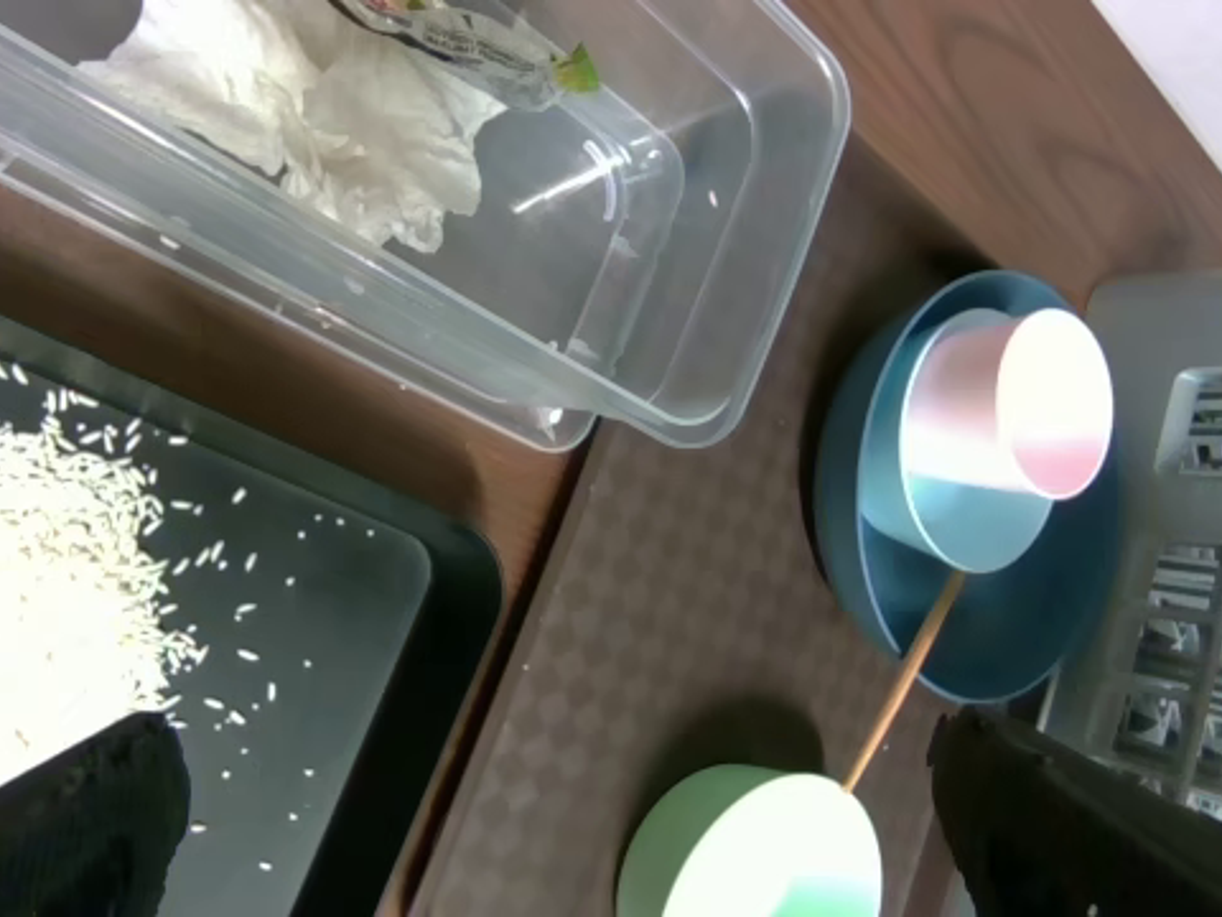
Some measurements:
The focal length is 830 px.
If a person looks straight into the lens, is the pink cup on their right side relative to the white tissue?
No
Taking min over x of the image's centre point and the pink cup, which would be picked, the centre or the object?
The centre
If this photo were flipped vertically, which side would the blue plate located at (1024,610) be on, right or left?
Right
